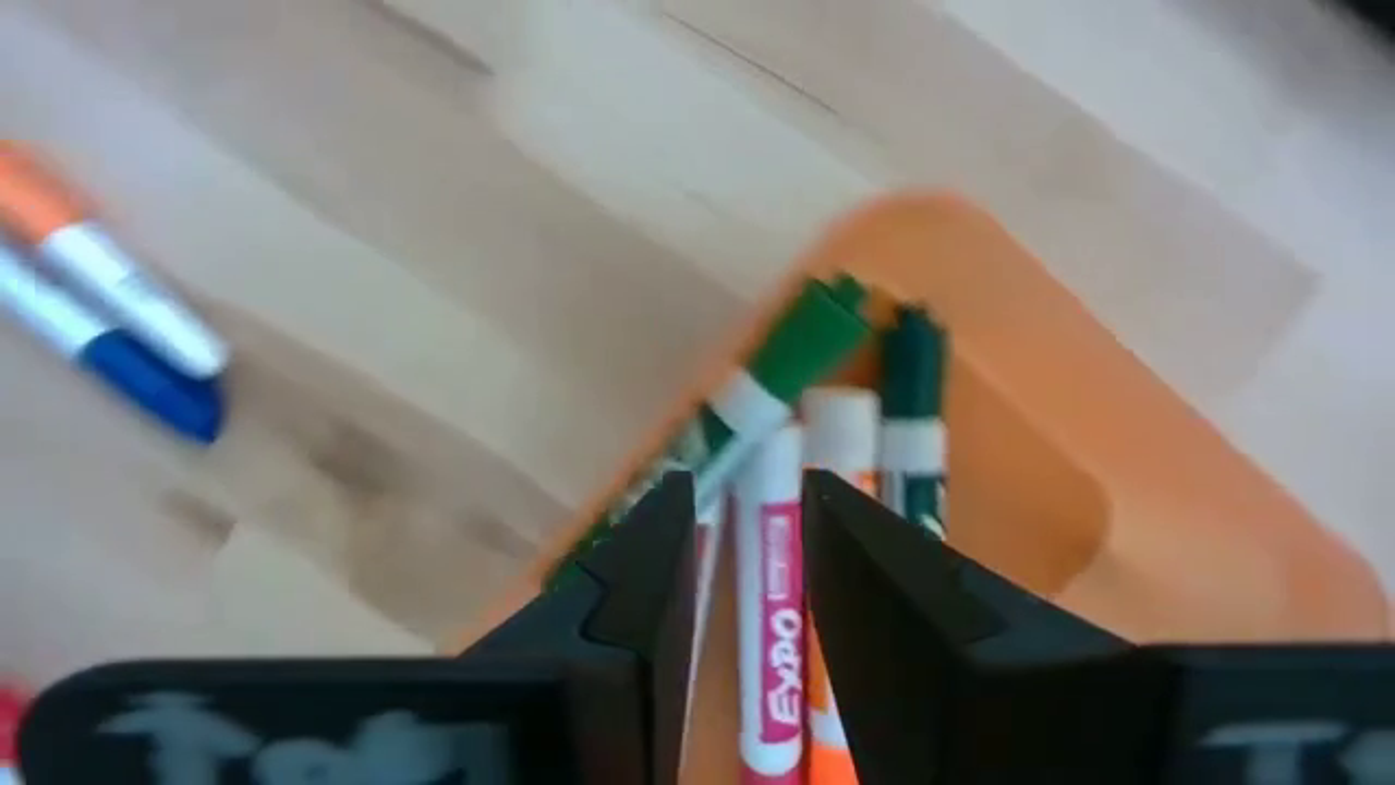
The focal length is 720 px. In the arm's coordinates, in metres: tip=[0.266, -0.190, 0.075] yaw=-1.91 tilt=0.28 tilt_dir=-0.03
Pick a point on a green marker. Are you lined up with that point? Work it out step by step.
Green marker: at (820, 330)
Spot straight below the gripper: (760, 445)
Gap right in the image: about 0.014 m
Gap up in the image: about 0.027 m
Image right, in the arm's axes = (cos(yaw), sin(yaw)) = (cos(-1.91), sin(-1.91)) = (-0.333, -0.943)
Image up, in the arm's axes = (-sin(yaw), cos(yaw)) = (0.943, -0.333)
Move = gap right * image right + gap up * image up = 0.014 * (-0.333, -0.943) + 0.027 * (0.943, -0.333) = (0.021, -0.022) m
Target = tip + move = (0.266, -0.190) + (0.021, -0.022) = (0.287, -0.212) m
Length of the move = sqrt(0.021^2 + (-0.022)^2) = 0.030 m
Lined up (within 0.02 m)? 0.030 >= 0.02, so no
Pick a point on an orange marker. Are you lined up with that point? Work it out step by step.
Orange marker: at (46, 214)
Spot straight below the gripper: (760, 445)
Gap right in the image: about -0.188 m
Gap up in the image: about 0.058 m
Image right, in the arm's axes = (cos(yaw), sin(yaw)) = (cos(-1.91), sin(-1.91)) = (-0.333, -0.943)
Image up, in the arm's axes = (-sin(yaw), cos(yaw)) = (0.943, -0.333)
Move = gap right * image right + gap up * image up = -0.188 * (-0.333, -0.943) + 0.058 * (0.943, -0.333) = (0.117, 0.158) m
Target = tip + move = (0.266, -0.190) + (0.117, 0.158) = (0.383, -0.032) m
Length of the move = sqrt(0.117^2 + 0.158^2) = 0.197 m
Lined up (within 0.02 m)? 0.197 >= 0.02, so no
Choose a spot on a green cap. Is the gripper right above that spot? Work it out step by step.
Green cap: at (912, 341)
Spot straight below the gripper: (760, 445)
Gap right in the image: about 0.037 m
Gap up in the image: about 0.025 m
Image right, in the arm's axes = (cos(yaw), sin(yaw)) = (cos(-1.91), sin(-1.91)) = (-0.333, -0.943)
Image up, in the arm's axes = (-sin(yaw), cos(yaw)) = (0.943, -0.333)
Move = gap right * image right + gap up * image up = 0.037 * (-0.333, -0.943) + 0.025 * (0.943, -0.333) = (0.011, -0.043) m
Target = tip + move = (0.266, -0.190) + (0.011, -0.043) = (0.277, -0.233) m
Length of the move = sqrt(0.011^2 + (-0.043)^2) = 0.044 m
Lined up (within 0.02 m)? 0.044 >= 0.02, so no
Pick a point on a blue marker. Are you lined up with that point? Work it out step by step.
Blue marker: at (177, 400)
Spot straight below the gripper: (760, 445)
Gap right in the image: about -0.156 m
Gap up in the image: about 0.009 m
Image right, in the arm's axes = (cos(yaw), sin(yaw)) = (cos(-1.91), sin(-1.91)) = (-0.333, -0.943)
Image up, in the arm's axes = (-sin(yaw), cos(yaw)) = (0.943, -0.333)
Move = gap right * image right + gap up * image up = -0.156 * (-0.333, -0.943) + 0.009 * (0.943, -0.333) = (0.060, 0.144) m
Target = tip + move = (0.266, -0.190) + (0.060, 0.144) = (0.326, -0.046) m
Length of the move = sqrt(0.060^2 + 0.144^2) = 0.156 m
Lined up (within 0.02 m)? 0.156 >= 0.02, so no
